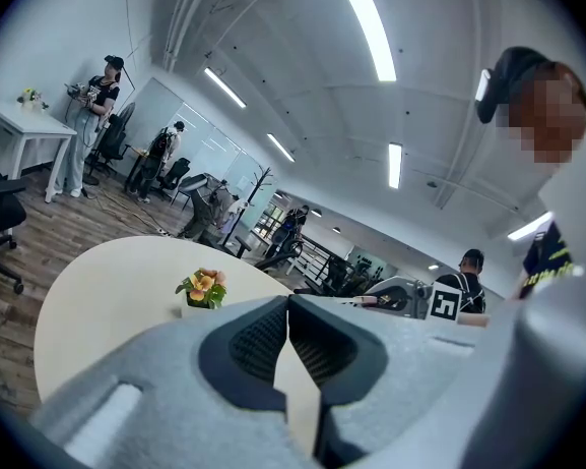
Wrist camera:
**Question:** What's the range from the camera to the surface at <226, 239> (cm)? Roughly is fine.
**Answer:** ~250 cm

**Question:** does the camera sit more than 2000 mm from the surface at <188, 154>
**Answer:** yes

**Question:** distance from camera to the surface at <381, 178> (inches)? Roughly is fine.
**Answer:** ~155 in

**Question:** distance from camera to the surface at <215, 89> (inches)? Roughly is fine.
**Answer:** ~111 in

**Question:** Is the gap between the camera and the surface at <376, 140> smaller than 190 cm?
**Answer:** no

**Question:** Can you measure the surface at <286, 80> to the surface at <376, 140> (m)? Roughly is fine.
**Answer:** ~2.40 m

